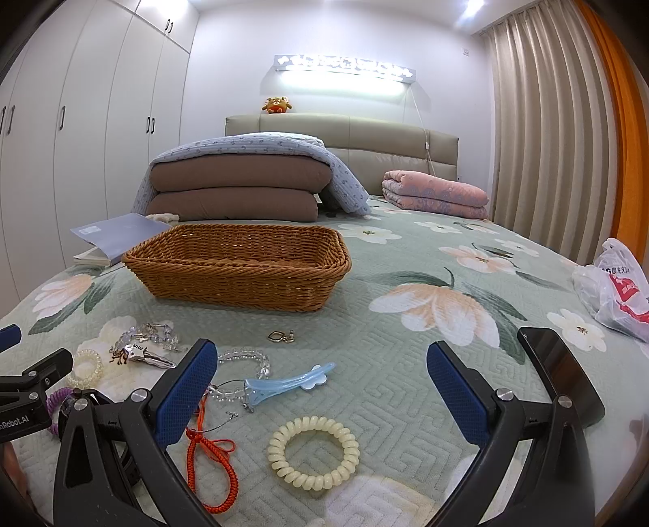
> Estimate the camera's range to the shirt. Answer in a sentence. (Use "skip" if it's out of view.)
skip
> Out of the spot at (204, 337) and the pink blanket, which one is the farther away? Answer in a sentence. (Use "skip" if it's out of view.)
The pink blanket, it's more distant.
> Point to a blue hair clip, then give the depth in m. (Use "skip" if it's out of view.)
(288, 383), 0.177 m
